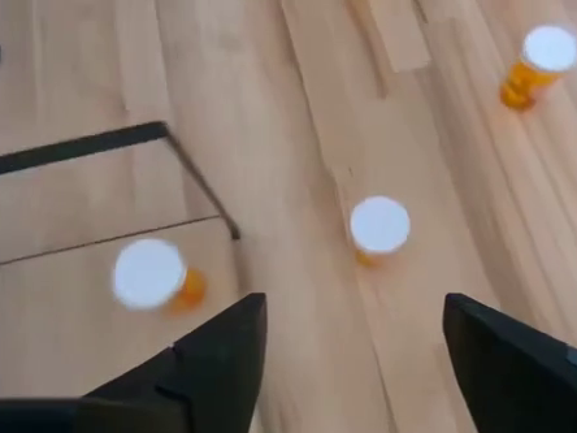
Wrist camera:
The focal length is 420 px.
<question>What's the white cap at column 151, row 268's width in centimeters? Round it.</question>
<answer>About 5 cm</answer>
